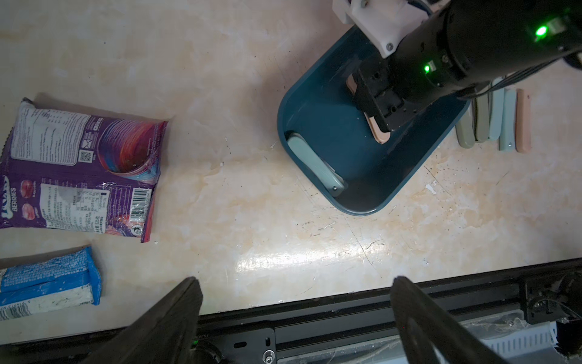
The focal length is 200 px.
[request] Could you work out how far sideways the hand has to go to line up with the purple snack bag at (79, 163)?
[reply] left: 8.9in
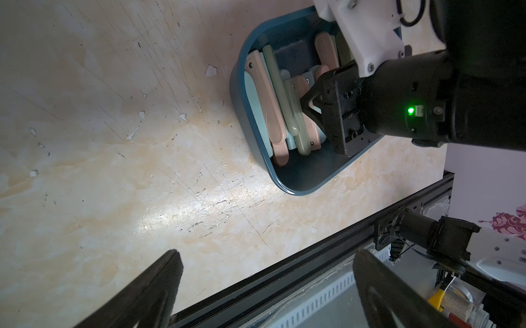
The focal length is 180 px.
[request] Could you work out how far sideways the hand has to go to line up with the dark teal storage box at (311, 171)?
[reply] right: 2.3in
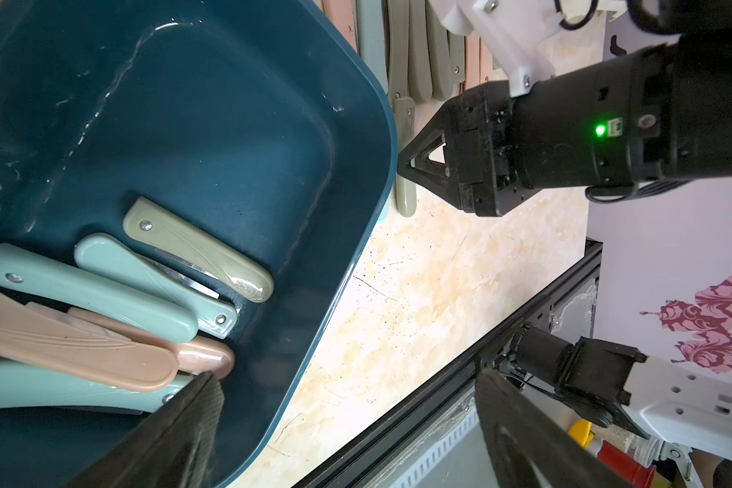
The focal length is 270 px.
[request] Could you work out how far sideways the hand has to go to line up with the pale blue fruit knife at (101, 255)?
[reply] left: 5.1in
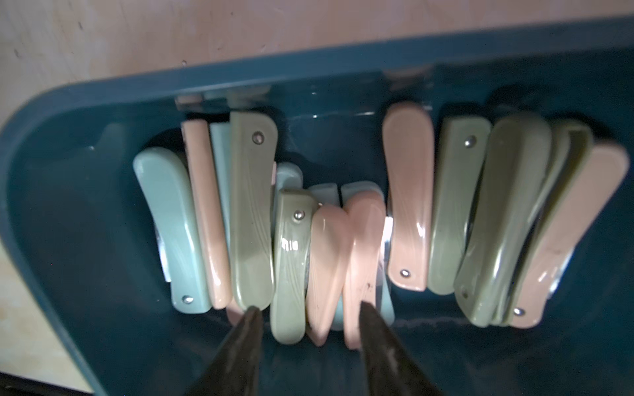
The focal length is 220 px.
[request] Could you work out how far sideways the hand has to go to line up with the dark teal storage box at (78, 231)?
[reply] left: 3.9in
